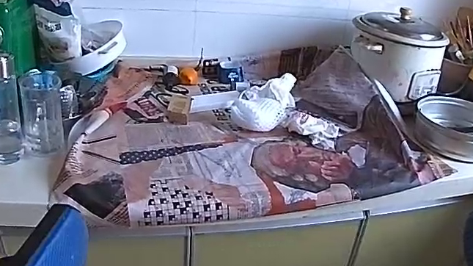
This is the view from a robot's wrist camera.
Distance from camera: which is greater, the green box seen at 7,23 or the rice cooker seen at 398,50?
The rice cooker
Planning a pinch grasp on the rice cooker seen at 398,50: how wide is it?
About 25.2 cm
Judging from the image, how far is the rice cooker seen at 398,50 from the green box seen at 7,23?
About 82.4 cm
